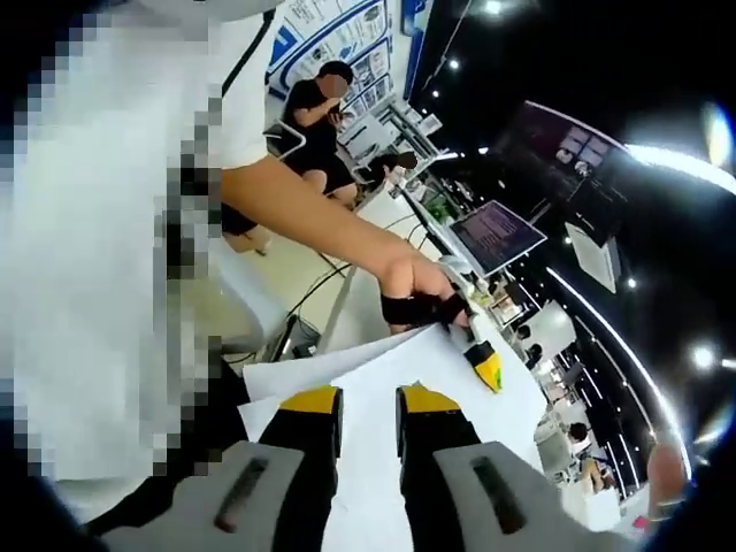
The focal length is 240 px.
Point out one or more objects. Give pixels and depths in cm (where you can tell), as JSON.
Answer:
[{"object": "seated person", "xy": [313, 121]}, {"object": "white shirt", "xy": [115, 230]}, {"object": "lit screen", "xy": [497, 235], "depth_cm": 68.9}]

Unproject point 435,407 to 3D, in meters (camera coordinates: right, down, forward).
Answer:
(0.028, 0.053, 0.088)

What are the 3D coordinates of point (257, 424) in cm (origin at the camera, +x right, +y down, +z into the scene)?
(-6.7, 8.8, 11.6)

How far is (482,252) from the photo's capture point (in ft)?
2.237

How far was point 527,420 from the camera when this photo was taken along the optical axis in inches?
8.53

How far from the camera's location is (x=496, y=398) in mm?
229

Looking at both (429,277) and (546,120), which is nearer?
(429,277)

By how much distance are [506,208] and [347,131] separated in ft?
12.284

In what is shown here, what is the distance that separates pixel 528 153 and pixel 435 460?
3.121ft

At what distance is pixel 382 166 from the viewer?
3174 millimetres

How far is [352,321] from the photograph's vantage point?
11.53 inches

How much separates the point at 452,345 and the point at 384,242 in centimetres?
14.2

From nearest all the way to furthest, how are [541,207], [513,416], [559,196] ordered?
[513,416]
[559,196]
[541,207]

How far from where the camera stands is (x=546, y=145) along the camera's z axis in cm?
57.4

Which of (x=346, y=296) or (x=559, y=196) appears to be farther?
(x=559, y=196)

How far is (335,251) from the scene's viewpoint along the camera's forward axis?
27.3 cm

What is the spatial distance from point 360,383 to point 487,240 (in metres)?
0.685

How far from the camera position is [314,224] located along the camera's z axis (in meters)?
0.262
